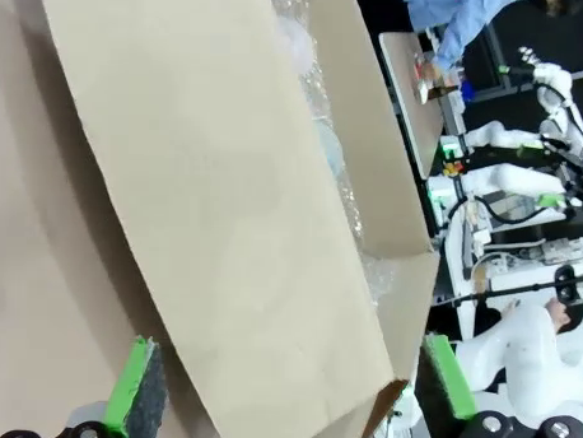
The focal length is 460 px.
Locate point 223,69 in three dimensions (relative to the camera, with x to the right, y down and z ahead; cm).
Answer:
(-3.7, -8.2, 24.3)

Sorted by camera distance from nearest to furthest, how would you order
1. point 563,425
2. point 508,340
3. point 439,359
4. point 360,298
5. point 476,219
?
point 563,425, point 439,359, point 360,298, point 508,340, point 476,219

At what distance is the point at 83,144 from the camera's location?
0.778ft

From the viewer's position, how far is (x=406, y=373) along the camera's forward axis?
1.055 feet

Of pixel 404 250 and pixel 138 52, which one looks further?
pixel 404 250

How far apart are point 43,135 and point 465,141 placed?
9.715 feet

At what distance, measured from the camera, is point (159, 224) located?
0.745 feet

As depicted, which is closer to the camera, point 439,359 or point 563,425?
point 563,425

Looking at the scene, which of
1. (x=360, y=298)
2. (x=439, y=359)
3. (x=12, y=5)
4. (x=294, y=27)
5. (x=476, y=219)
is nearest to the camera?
(x=439, y=359)

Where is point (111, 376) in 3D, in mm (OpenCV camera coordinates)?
(-95, 84, 223)

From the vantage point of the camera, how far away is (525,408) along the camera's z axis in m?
0.77

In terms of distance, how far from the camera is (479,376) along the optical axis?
2.782 ft

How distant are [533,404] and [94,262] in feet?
2.78

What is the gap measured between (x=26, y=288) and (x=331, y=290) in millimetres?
174

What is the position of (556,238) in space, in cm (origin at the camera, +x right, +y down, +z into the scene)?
(304.0, 21.7, 469.3)

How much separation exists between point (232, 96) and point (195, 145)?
0.117ft

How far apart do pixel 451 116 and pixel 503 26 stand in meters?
1.53

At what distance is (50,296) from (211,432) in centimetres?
14.6

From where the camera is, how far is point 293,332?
10.49 inches

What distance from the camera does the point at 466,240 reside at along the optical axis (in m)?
2.53

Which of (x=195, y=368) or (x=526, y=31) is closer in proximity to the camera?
(x=195, y=368)

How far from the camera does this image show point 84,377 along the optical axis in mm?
207

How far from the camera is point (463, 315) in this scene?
2.05m
